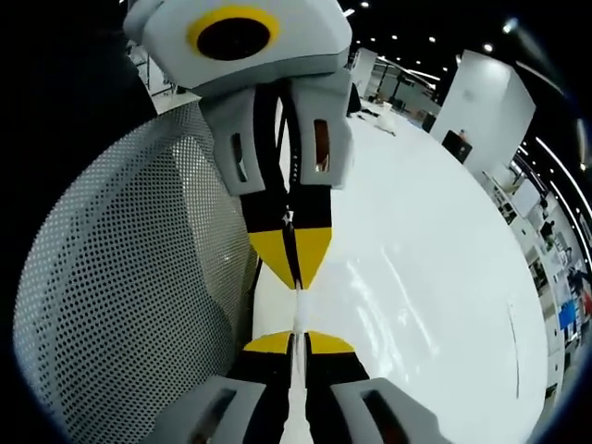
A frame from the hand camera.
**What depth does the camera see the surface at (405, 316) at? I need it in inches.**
7.9

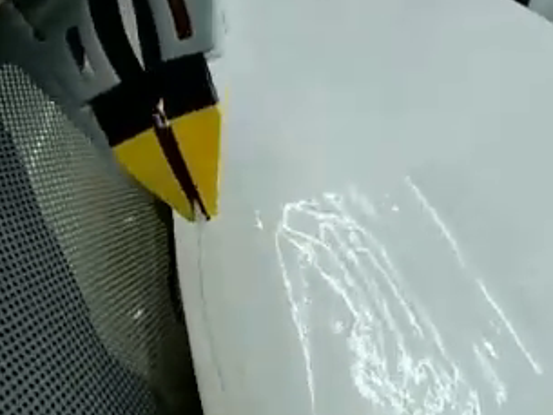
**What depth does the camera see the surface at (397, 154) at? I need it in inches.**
12.0

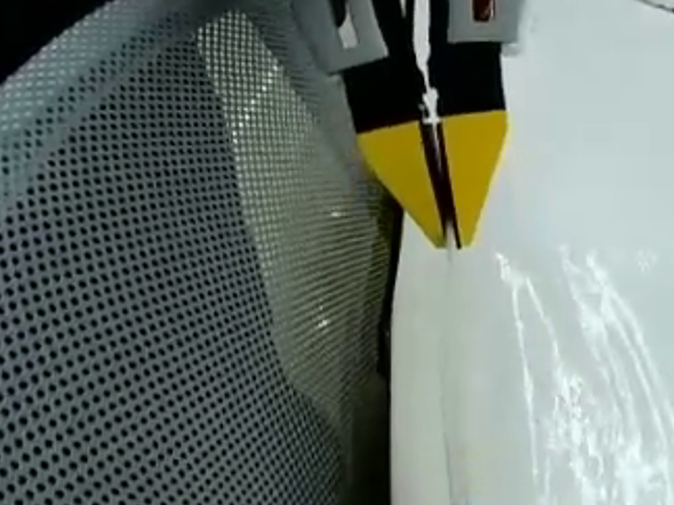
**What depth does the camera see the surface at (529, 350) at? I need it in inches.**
7.2

